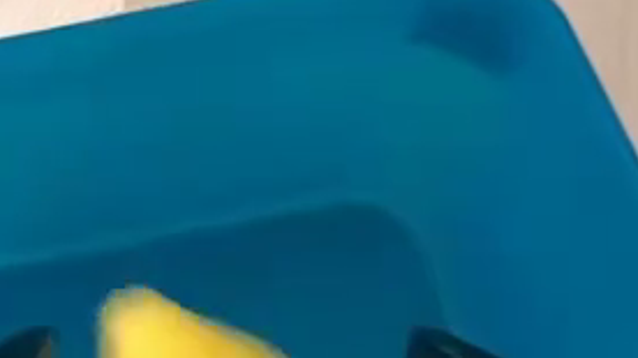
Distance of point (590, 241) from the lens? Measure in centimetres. about 12.2 centimetres
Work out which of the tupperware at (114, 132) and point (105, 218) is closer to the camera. the tupperware at (114, 132)
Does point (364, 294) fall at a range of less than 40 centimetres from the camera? yes
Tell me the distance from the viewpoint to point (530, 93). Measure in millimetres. about 132 millimetres
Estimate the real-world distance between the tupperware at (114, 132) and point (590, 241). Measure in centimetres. about 8.2 centimetres
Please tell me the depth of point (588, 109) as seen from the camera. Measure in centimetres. about 12.1 centimetres
